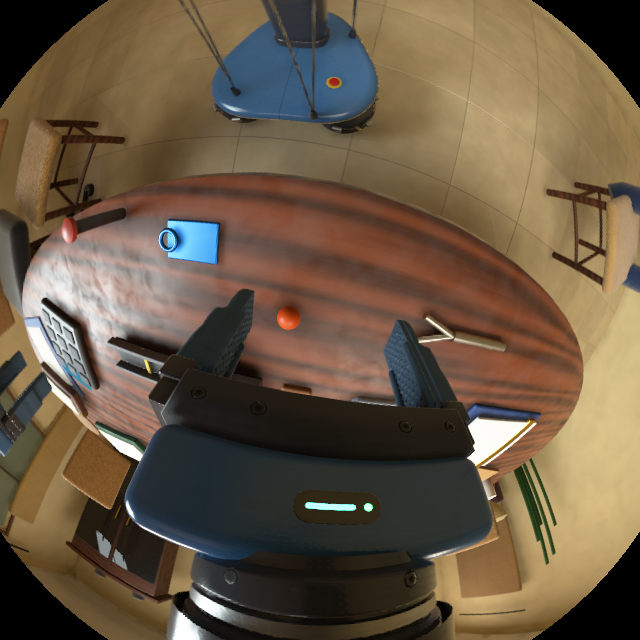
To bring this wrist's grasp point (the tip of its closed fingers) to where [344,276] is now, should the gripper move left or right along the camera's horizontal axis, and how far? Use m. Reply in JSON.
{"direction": "right", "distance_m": 0.024}

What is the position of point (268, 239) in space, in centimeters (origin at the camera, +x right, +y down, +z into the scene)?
(-5.2, -8.2, 22.2)

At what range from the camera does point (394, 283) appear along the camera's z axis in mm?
242

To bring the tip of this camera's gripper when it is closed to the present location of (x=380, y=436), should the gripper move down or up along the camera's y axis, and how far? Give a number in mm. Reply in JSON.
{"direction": "down", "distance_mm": 30}

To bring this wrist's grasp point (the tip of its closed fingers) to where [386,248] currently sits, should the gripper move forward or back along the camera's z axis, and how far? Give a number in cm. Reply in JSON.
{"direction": "forward", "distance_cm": 6.9}

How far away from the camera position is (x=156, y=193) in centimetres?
19.9

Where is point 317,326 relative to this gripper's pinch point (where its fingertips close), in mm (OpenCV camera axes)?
(-5, 6, 120)

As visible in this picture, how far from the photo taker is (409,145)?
2.428 ft

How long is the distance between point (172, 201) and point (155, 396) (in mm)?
242

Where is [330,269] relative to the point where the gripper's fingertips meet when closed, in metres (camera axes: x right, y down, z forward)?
(0.009, -0.055, 0.083)

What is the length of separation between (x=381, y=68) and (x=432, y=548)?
1.271m

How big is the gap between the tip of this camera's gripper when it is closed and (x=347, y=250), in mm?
105

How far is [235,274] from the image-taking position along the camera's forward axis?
9.54 inches

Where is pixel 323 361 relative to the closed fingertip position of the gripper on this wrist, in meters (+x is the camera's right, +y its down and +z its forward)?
(0.002, 0.053, 0.148)

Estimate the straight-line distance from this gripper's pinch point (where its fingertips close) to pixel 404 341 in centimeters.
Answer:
5.4

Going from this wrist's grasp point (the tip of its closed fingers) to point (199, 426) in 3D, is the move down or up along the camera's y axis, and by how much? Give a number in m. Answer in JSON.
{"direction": "down", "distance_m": 0.025}

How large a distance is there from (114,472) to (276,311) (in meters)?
2.108

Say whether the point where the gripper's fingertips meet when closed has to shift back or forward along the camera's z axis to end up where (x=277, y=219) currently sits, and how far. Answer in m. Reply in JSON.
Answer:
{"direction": "forward", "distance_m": 0.058}

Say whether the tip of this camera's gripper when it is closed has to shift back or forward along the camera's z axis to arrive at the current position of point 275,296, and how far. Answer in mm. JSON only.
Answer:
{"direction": "forward", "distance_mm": 102}

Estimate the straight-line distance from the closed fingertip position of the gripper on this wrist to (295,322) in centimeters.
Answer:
9.7
